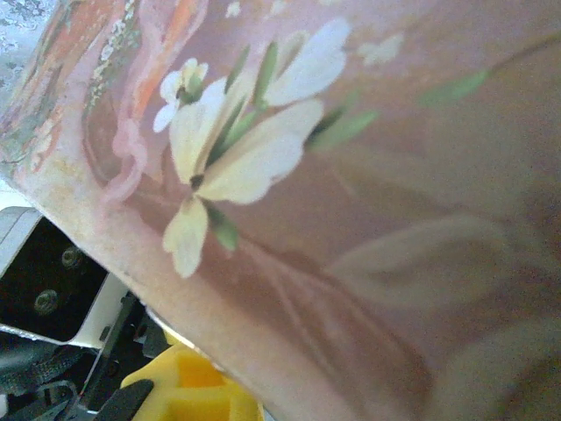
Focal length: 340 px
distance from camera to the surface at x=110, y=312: 0.157 meters
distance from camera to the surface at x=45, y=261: 0.128 meters
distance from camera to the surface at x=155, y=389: 0.061 meters
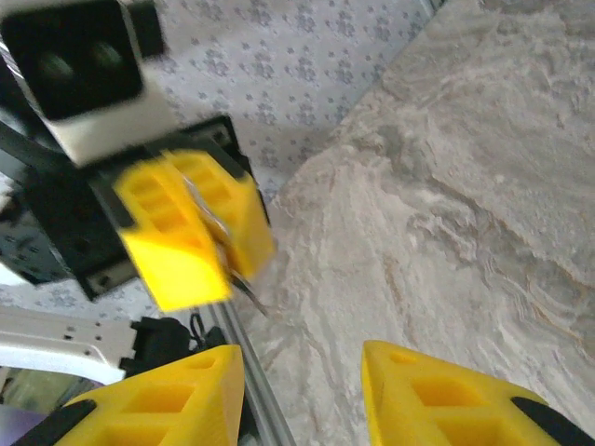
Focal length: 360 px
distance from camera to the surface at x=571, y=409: 0.259 meters
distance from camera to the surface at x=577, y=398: 0.260 meters
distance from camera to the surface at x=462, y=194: 0.423 meters
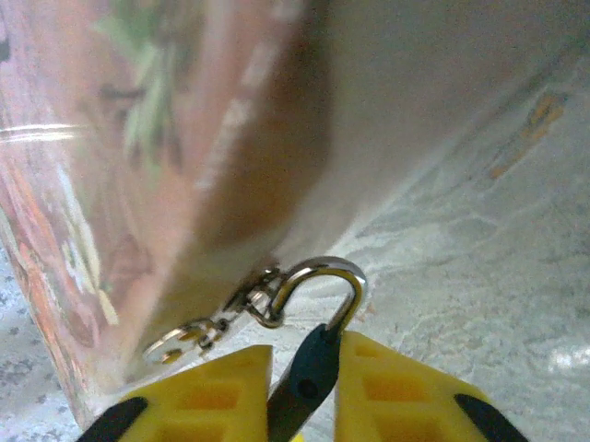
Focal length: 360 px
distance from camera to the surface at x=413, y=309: 0.122 meters
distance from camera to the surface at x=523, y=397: 0.104 meters
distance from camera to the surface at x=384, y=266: 0.126 meters
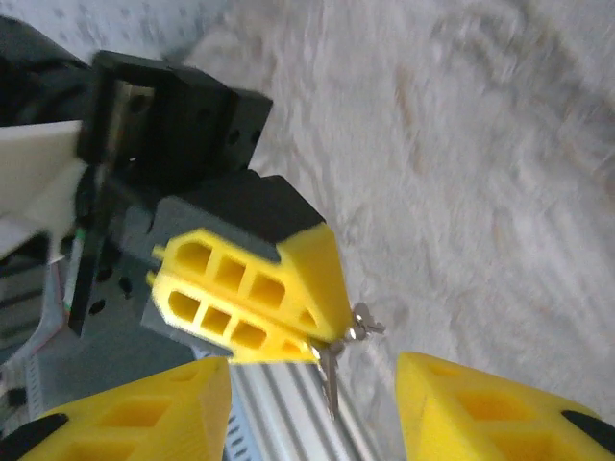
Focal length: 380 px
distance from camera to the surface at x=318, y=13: 0.457 meters
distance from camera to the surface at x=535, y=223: 0.285 meters
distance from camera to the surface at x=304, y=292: 0.114 meters
